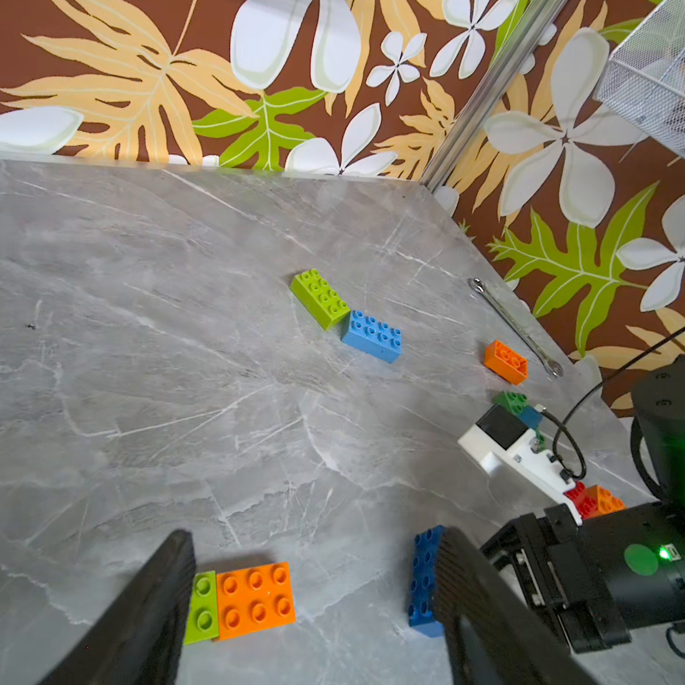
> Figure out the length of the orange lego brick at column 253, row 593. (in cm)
4.6 cm
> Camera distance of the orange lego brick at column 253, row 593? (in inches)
9.6 in
